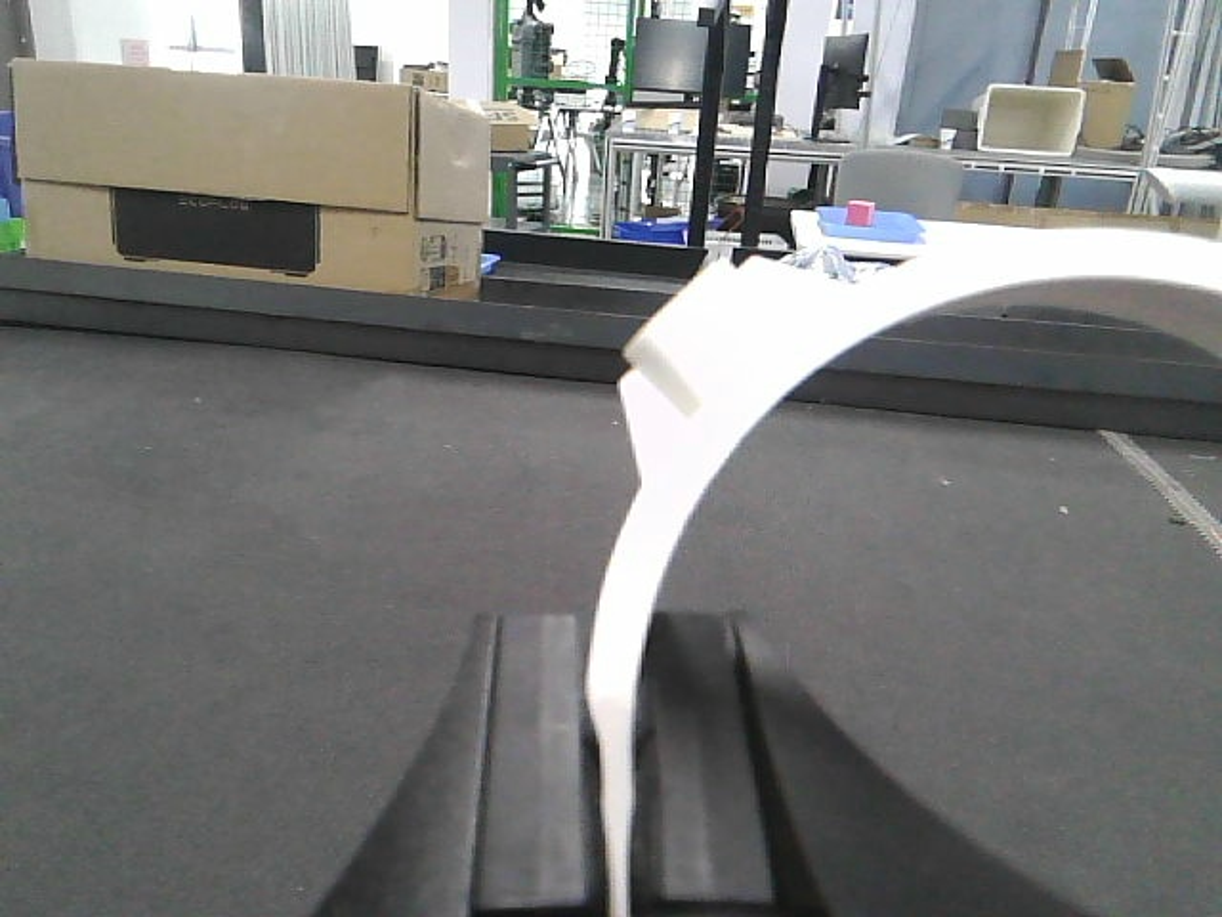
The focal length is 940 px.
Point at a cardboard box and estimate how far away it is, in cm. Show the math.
Position in the image: (325, 182)
Opposite edges: (240, 275), (255, 75)
Size in pixels = √((255 − 240)² + (275 − 75)²) = 201 px
Physical size ≈ 21.4 cm
Distance from the camera = focal length × physical size / size in pixels = 940 × 21.4 / 201 = 100.1 cm
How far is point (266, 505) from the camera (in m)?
0.72
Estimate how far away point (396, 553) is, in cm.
66.9
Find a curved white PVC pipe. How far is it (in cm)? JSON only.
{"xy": [728, 348], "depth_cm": 12.1}
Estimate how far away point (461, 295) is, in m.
1.17
